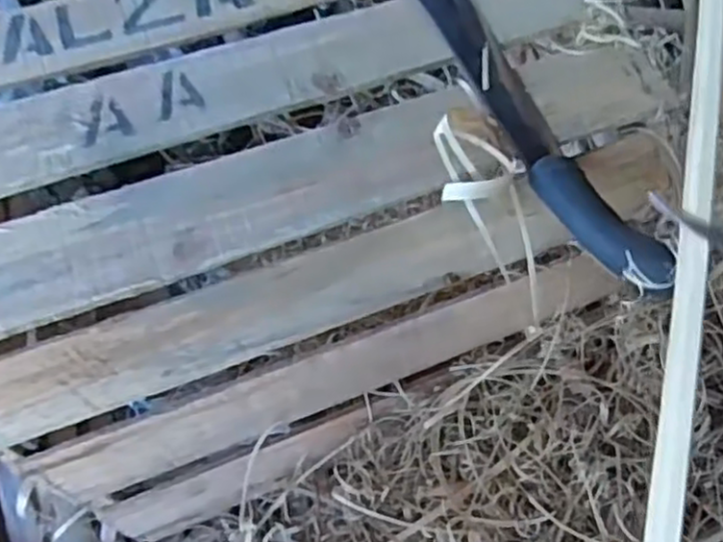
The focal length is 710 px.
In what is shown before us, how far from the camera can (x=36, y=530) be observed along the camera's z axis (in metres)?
0.818

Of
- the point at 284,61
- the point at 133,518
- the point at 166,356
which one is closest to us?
the point at 166,356

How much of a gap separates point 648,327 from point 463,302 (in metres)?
0.187

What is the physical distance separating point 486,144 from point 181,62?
26.4 centimetres

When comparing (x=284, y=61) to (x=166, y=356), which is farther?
(x=284, y=61)

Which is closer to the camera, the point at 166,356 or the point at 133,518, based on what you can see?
the point at 166,356

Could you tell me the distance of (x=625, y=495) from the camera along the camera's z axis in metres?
0.612

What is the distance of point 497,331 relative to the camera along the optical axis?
2.262 ft

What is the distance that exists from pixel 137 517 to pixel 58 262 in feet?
1.029

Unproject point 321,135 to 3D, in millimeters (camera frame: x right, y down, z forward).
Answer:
(-22, -98, 583)

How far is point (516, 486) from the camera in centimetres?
63.5

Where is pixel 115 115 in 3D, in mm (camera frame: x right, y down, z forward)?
(-174, -109, 621)

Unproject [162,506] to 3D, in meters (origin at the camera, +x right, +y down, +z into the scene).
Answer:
(-0.191, 0.240, 0.742)

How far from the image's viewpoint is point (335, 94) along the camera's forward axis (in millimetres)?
606

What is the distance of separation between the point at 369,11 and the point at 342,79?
0.251 feet

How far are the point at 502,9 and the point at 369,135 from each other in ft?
0.560

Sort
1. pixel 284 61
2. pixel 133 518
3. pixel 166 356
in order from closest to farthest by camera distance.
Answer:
1. pixel 166 356
2. pixel 284 61
3. pixel 133 518

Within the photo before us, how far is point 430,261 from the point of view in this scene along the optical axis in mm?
582

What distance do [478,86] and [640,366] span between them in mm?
306

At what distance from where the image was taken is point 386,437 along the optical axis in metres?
0.722

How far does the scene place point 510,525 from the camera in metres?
0.617

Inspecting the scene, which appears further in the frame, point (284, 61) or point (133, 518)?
point (133, 518)

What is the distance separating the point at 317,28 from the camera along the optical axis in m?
0.648
